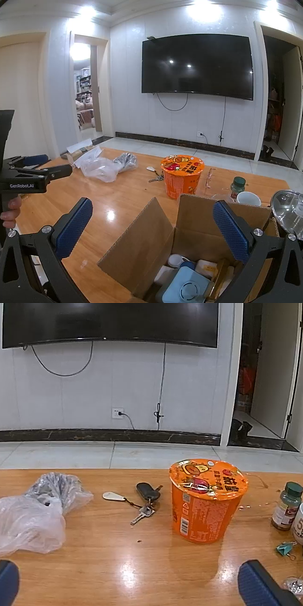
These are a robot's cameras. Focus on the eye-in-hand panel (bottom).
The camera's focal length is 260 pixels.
Before the grasp: does the orange instant-noodle cup located at (207, 500) fit within a 22 centimeters grip aperture? Return a boolean. -> true
If you stretched a string from the teal binder clip located at (285, 549) straight to the orange instant-noodle cup located at (207, 500), how long would it be? Answer in a sentence. -> They're about 19.2 centimeters apart.
